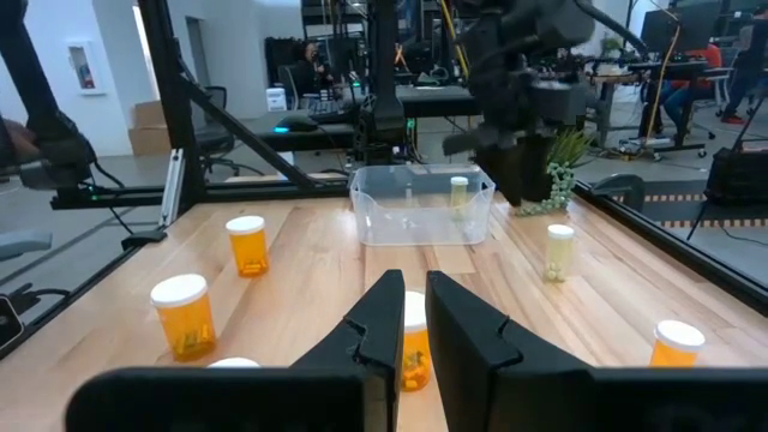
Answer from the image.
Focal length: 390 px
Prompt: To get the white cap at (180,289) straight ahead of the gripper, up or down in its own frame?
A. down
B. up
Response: A.

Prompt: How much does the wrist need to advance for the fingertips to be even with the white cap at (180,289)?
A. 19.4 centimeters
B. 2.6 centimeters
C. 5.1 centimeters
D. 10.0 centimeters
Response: A.

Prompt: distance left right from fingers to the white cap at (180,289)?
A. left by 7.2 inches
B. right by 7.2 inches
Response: A.

